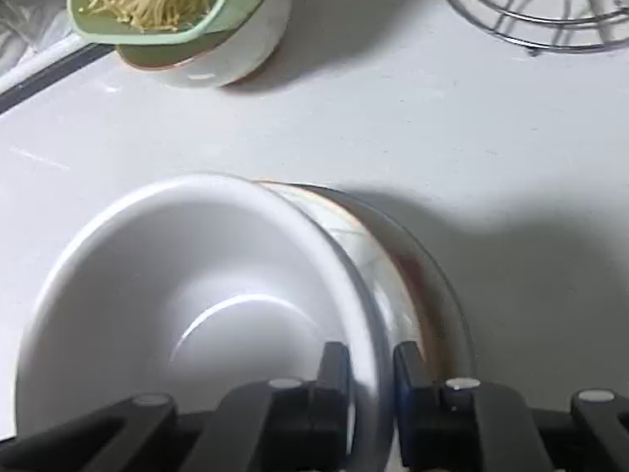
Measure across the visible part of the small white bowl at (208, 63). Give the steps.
Physical span ≈ 9.0 cm
Opposite edges: (152, 76), (291, 3)
Apparent span = √((291 − 152)² + (76 − 3)²) = 157 px
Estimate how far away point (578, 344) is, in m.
0.254
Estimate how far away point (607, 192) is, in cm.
27.7
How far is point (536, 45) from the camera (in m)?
0.317
